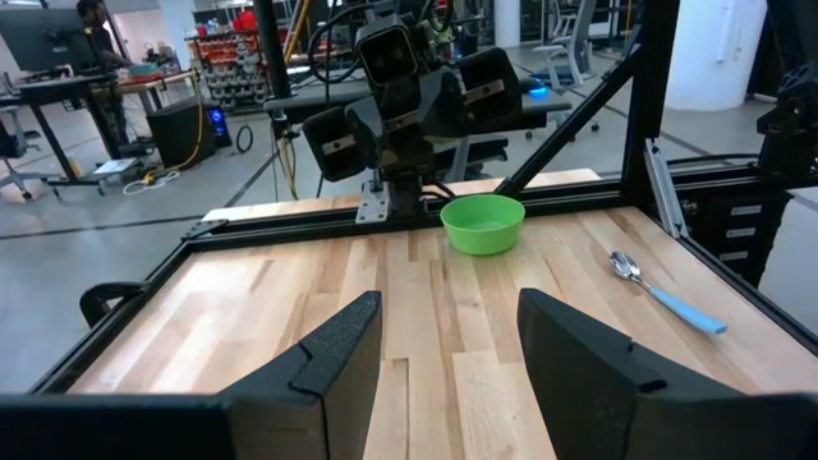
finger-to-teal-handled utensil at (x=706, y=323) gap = 0.399m.
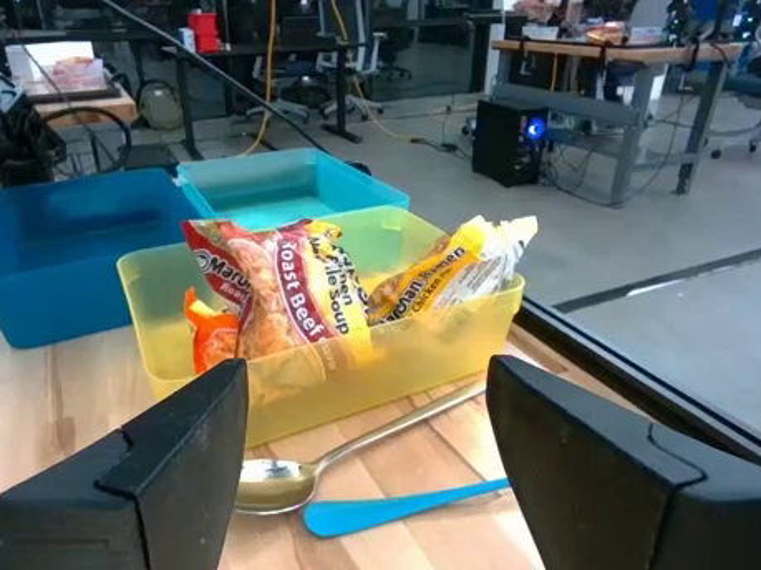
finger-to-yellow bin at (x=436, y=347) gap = 0.244m.
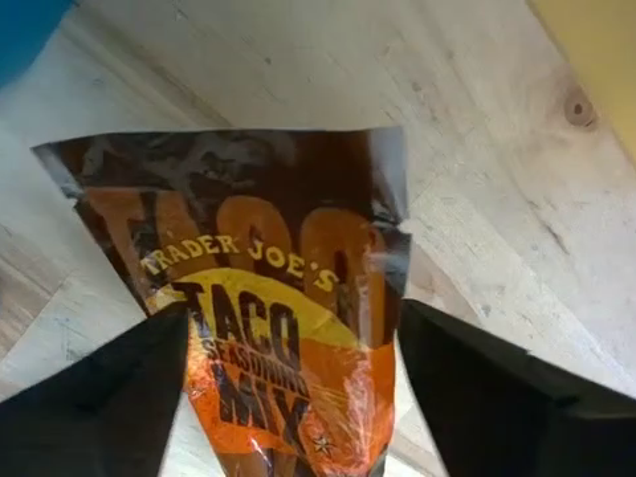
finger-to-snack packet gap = 0.042m.
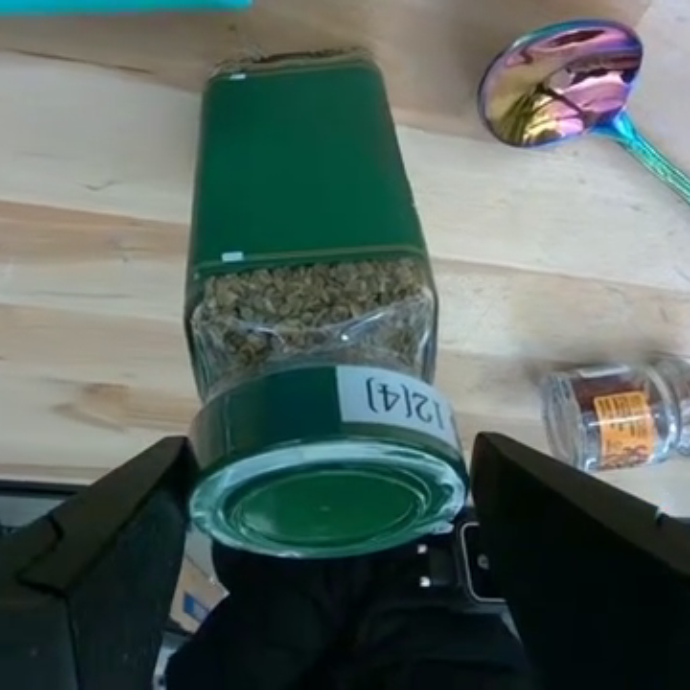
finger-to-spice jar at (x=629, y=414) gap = 0.170m.
